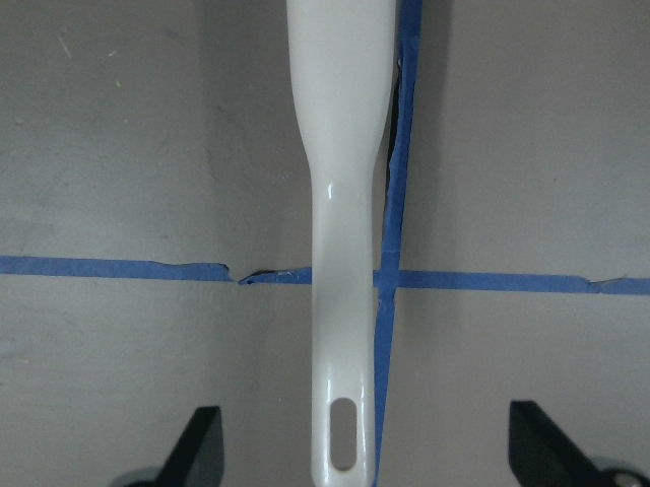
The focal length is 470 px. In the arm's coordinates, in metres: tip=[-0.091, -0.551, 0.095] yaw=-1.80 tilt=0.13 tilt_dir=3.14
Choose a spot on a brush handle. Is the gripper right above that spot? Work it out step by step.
Brush handle: pixel (341, 40)
Going straight down, the gripper lands at: (357, 385)
Offset right in the image ≈ -0.003 m
Offset up in the image ≈ 0.126 m
Image right, in the arm's axes = (cos(yaw), sin(yaw)) = (cos(-1.80), sin(-1.80)) = (-0.227, -0.974)
Image up, in the arm's axes = (-sin(yaw), cos(yaw)) = (0.974, -0.227)
Move = offset right · image right + offset up · image up = -0.003 · (-0.227, -0.974) + 0.126 · (0.974, -0.227) = (0.123, -0.026) m
New position = tip + move = (-0.091, -0.551) + (0.123, -0.026) = (0.032, -0.577) m
Distance to move = √(0.123² + (-0.026)²) = 0.126 m
Lined up (within 0.02 m)? 0.126 ≥ 0.02, so no
